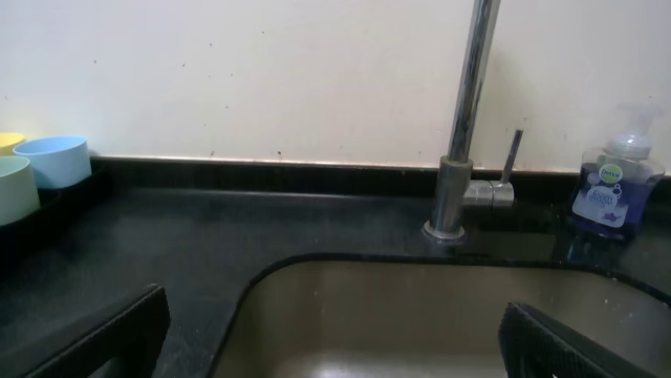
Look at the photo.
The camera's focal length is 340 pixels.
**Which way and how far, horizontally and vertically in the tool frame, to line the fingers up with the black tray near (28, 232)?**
34.4 cm to the left, then 14.5 cm down

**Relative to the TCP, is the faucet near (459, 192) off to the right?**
yes

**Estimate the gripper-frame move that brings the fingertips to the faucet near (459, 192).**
13.9 cm to the right, then 11.4 cm down, then 27.7 cm forward

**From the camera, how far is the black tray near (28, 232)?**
roughly 37.9 cm

